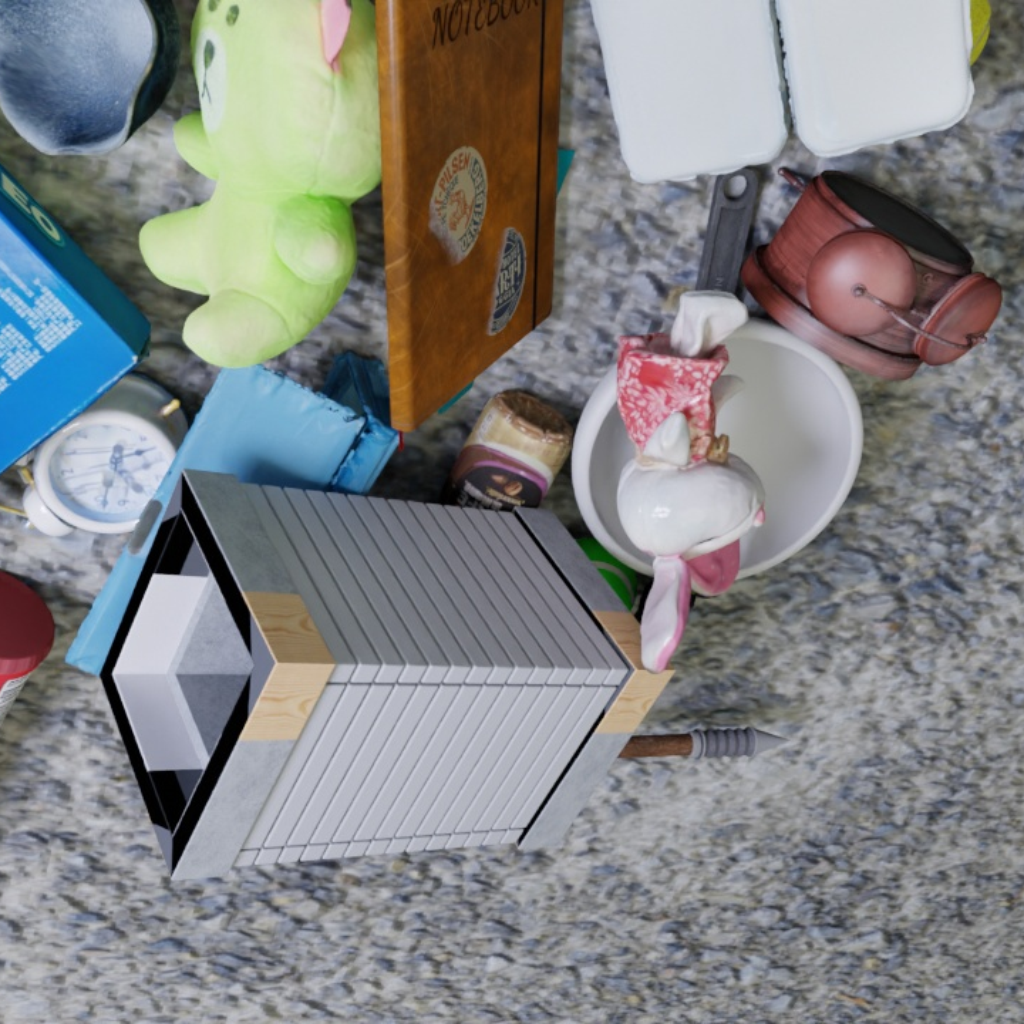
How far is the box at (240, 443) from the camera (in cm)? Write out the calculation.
Endpoints: (65, 657), (397, 432)
Real size ≈ 23.5 cm
Size in the image = √((397 − 65)² + (657 − 432)²) = 401 px
Focal length ≈ 1310 px
Distance = focal length × real size ÷ size in the image = 1310 × 23.5 ÷ 401 = 76.8 cm
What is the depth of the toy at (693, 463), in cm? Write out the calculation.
Endpoints: (635, 335), (667, 668)
Real size ≈ 18.4 cm
Size in the image = √((667 − 635)² + (668 − 335)²) = 335 px
Distance = focal length × real size ÷ size in the image = 1310 × 18.4 ÷ 335 = 72.0 cm
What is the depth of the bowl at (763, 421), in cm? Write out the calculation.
Endpoints: (571, 451), (862, 451)
Real size ≈ 18.0 cm
Size in the image = 862 − 571 = 291 px
Distance = focal length × real size ÷ size in the image = 1310 × 18.0 ÷ 291 = 81.0 cm
